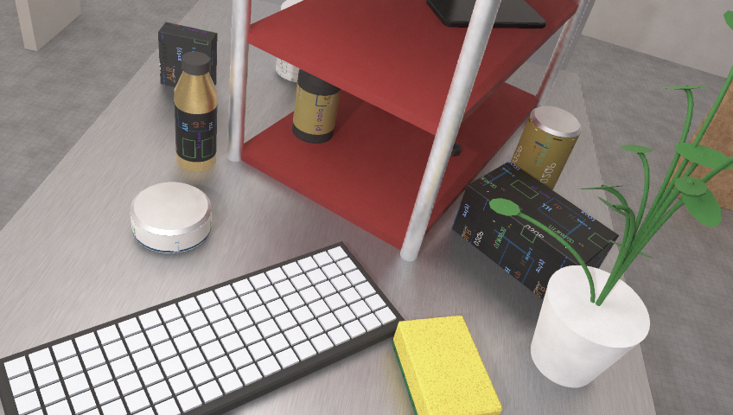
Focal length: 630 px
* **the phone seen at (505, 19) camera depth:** 82.6cm.
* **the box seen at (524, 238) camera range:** 71.0cm.
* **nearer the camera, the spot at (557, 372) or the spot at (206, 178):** The spot at (557, 372).
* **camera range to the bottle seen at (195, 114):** 72.9cm.
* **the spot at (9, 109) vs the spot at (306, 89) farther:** The spot at (9, 109).
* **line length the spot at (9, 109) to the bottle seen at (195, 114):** 145.9cm.
